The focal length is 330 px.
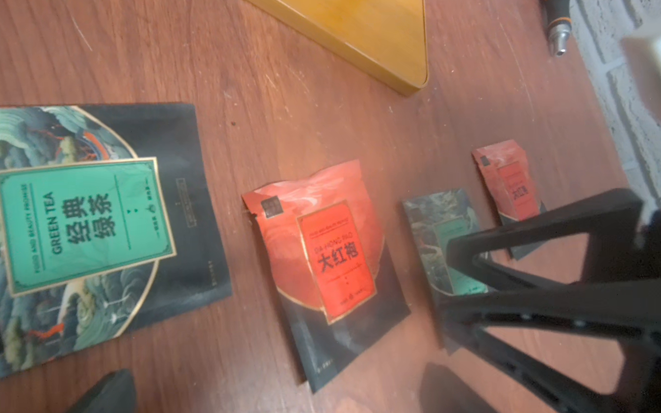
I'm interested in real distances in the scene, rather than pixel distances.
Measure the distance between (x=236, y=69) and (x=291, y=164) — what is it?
0.175 feet

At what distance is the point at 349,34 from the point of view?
20.7 centimetres

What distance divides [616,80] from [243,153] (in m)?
0.661

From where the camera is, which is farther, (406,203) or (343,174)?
(406,203)

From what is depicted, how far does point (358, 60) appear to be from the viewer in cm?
21.4

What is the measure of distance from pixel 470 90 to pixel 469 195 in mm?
99

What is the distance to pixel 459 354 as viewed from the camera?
0.723ft

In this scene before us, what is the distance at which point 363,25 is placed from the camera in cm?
21.8

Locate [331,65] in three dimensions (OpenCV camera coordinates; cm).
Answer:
(-0.1, -8.2, 20.5)

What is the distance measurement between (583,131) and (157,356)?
1.781 ft

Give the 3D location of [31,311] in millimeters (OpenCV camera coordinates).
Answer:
(-93, 31, 91)

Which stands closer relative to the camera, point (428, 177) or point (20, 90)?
point (20, 90)

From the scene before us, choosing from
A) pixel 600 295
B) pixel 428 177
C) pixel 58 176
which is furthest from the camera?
pixel 428 177

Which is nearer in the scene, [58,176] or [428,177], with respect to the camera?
[58,176]

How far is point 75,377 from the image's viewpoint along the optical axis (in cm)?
9.8

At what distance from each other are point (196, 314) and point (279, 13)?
155 mm

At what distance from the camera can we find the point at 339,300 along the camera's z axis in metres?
0.171

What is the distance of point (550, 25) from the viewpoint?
0.470 meters

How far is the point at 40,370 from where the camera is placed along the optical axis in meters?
0.092

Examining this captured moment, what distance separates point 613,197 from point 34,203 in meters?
0.219

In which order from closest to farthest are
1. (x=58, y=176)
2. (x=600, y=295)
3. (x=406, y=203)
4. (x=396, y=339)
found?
(x=58, y=176)
(x=600, y=295)
(x=396, y=339)
(x=406, y=203)

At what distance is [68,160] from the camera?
10.4 centimetres

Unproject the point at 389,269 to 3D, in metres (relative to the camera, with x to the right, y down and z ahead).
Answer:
(0.031, 0.034, 0.198)
